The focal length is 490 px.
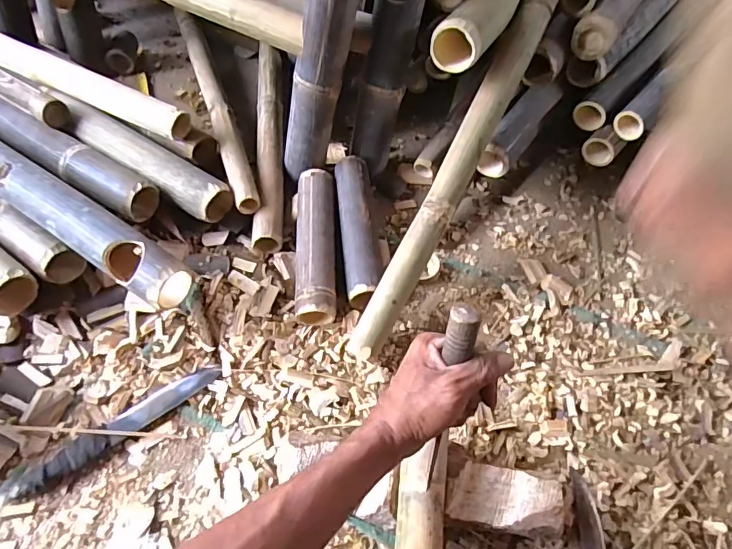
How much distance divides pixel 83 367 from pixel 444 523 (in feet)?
1.682

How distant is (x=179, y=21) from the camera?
1.048m

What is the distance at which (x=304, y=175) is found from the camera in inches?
31.52

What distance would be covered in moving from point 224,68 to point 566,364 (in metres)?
0.857

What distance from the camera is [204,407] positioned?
0.647 meters

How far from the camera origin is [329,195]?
78.9 centimetres

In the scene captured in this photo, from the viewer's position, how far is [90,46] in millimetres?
922

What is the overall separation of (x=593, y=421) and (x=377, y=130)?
0.542 metres

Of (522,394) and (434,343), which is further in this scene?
(522,394)

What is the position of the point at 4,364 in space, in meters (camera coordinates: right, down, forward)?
(-0.494, 0.123, 0.661)

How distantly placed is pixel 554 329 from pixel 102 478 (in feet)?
2.103

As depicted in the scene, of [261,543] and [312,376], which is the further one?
[312,376]

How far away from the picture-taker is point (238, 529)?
1.040ft

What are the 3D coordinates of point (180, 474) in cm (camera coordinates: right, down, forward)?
(-23.1, 24.9, 60.6)

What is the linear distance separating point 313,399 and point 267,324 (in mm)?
134

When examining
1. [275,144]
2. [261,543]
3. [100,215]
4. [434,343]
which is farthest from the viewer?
[275,144]

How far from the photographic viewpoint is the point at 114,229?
0.637m

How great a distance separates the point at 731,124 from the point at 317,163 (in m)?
0.671

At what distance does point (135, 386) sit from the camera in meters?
0.655

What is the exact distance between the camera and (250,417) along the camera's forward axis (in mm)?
640

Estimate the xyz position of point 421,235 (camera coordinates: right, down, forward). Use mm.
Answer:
(77, -55, 676)

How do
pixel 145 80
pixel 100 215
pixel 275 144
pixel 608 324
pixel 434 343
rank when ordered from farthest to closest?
pixel 145 80 → pixel 275 144 → pixel 608 324 → pixel 100 215 → pixel 434 343

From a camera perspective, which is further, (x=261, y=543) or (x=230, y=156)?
(x=230, y=156)
